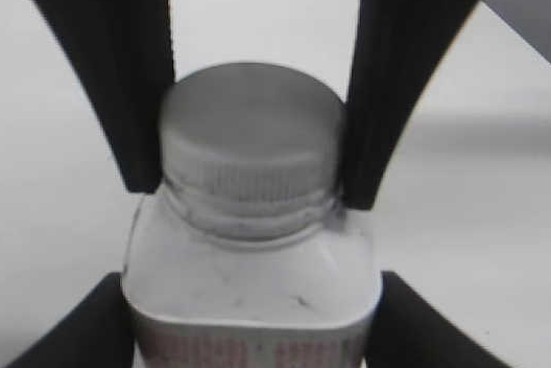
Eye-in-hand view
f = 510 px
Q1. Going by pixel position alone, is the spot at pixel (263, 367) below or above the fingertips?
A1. In the picture, the spot at pixel (263, 367) is below the fingertips.

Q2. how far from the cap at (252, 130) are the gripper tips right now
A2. 4.9 centimetres from the fingertips.

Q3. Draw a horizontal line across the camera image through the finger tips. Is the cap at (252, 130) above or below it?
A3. In the camera image, the cap at (252, 130) is above the finger tips.

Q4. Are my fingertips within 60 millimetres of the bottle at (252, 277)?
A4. yep

